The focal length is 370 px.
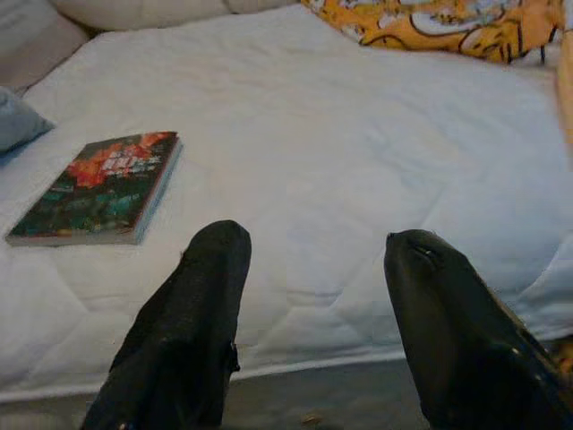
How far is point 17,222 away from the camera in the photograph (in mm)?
423

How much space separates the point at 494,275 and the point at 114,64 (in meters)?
0.946

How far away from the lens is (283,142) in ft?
1.758

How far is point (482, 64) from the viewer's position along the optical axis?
2.202 ft

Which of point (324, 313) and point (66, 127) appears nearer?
point (324, 313)

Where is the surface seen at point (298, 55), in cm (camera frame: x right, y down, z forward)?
(1.9, -37.7, 83.0)

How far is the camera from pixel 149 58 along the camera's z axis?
91.1 cm

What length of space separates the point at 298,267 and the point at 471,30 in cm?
61.2

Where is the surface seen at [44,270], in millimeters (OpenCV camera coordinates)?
(-261, 52, 386)

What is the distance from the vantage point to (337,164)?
19.03 inches

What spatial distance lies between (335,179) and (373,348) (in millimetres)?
202

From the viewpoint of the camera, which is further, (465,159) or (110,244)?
(465,159)

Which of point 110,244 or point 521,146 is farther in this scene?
point 521,146

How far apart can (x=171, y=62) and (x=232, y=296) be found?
3.076 feet

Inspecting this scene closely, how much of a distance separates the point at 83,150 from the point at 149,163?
0.132 meters

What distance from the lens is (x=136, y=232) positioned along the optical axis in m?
0.395

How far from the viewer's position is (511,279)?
38.0 cm

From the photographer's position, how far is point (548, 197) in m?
0.410

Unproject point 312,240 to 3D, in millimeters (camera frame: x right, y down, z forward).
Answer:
(25, 22, 398)

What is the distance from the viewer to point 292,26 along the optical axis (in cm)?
101.3

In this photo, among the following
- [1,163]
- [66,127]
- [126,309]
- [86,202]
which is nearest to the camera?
[126,309]

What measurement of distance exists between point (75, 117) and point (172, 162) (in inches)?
12.13

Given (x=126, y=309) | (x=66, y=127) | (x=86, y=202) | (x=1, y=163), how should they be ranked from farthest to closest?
(x=66, y=127) → (x=1, y=163) → (x=86, y=202) → (x=126, y=309)
